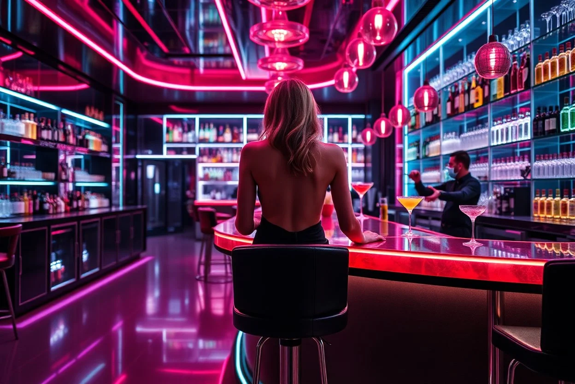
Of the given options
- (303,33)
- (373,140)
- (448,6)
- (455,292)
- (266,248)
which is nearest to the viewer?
(266,248)

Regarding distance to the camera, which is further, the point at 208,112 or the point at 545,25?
the point at 208,112

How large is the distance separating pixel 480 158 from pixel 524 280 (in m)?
4.06

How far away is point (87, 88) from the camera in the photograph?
283 inches

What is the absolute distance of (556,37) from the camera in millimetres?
3875

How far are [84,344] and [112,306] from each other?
3.81 feet

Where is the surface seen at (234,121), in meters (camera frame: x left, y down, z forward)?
(1.20, -1.60, 10.24)

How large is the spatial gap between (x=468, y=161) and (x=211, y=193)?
6.65m

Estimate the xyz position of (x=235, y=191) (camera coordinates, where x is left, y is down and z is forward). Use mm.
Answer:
(1142, -5, 9828)

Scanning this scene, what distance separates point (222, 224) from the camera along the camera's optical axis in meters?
3.46

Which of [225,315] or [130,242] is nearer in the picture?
[225,315]

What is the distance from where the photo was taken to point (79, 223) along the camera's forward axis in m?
5.44

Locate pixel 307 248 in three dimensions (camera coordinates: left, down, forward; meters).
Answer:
(-0.06, 0.18, 1.43)

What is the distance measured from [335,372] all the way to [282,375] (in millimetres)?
745

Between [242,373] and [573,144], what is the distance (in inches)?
132

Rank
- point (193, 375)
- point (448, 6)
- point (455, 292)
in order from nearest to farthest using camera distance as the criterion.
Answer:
1. point (455, 292)
2. point (193, 375)
3. point (448, 6)

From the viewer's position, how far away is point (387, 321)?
87.0 inches

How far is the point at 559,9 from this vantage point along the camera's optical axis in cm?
376

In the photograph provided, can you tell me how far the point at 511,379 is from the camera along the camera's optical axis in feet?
4.87

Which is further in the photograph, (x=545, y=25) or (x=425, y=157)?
(x=425, y=157)

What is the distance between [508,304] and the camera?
2.00m

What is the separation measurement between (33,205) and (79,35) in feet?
6.87

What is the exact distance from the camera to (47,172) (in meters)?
5.82
